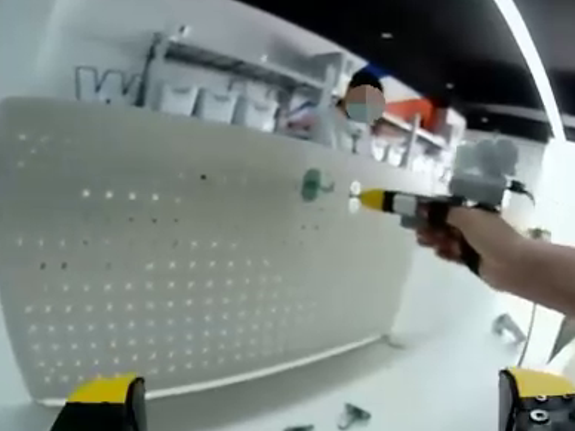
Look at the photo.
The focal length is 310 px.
Seen from the camera, the spot at [123, 12] lies further off than the white pegboard located at [197, 254] by about 1.64 m.
In terms of distance to the camera, between the spot at [156, 409] and the spot at [560, 172] the larger belongs to the spot at [560, 172].
Of the spot at [260, 83] and the spot at [199, 116], the more remote from the camera is the spot at [260, 83].
A string stretched from the spot at [260, 83] to the white pegboard located at [197, 254] would measure 2.88 m.
The distance between the lens and the spot at [288, 111] is 3.17 m.
The camera sees the spot at [389, 42] at a depth of 2.93 m.
